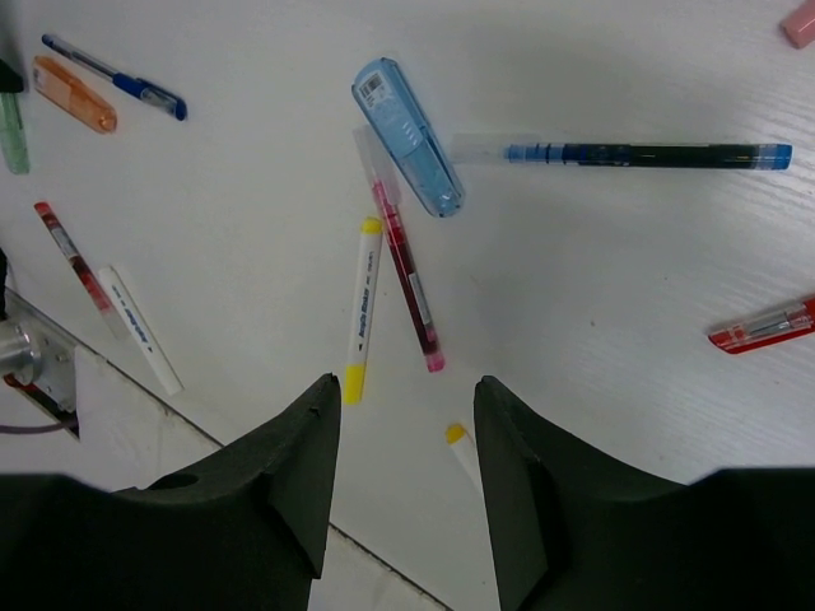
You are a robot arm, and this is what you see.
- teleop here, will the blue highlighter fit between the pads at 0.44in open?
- nope
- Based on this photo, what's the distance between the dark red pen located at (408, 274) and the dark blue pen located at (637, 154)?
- 5.1in
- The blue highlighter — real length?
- 3.4in
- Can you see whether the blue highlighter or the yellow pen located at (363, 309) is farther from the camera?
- the yellow pen
